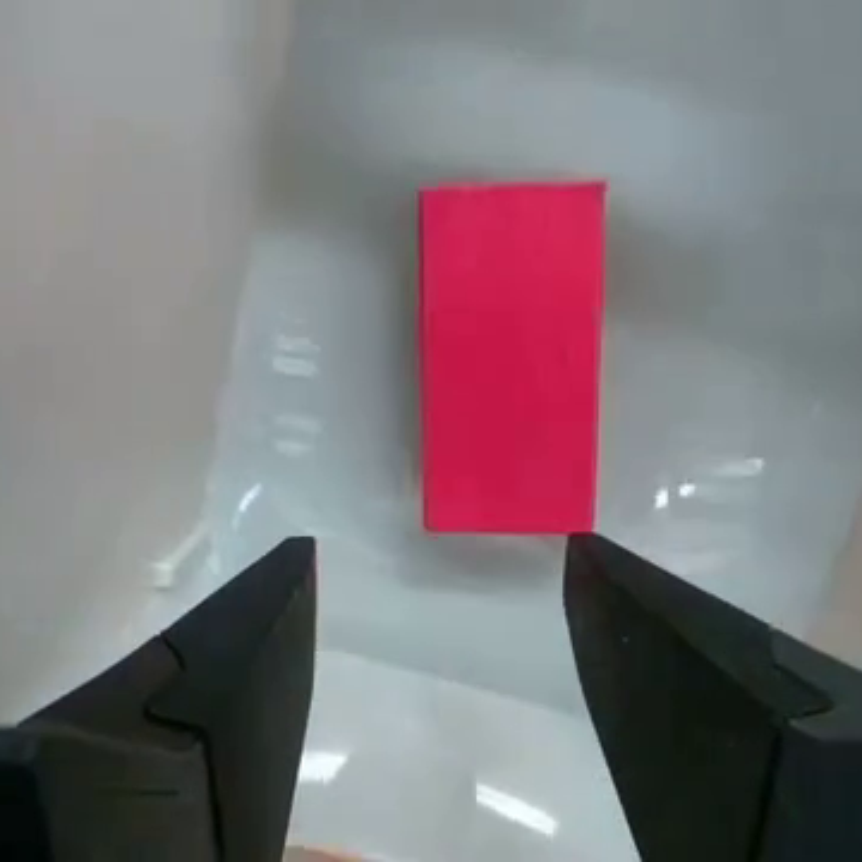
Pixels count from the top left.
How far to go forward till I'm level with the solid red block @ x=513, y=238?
1.3 in.
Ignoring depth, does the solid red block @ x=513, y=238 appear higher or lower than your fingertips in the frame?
In the frame, the solid red block @ x=513, y=238 appears higher than the fingertips.
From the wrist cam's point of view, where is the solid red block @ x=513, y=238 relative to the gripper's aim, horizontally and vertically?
Slide 0.5 in to the right and 1.6 in up.
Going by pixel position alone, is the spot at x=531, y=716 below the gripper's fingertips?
Yes.
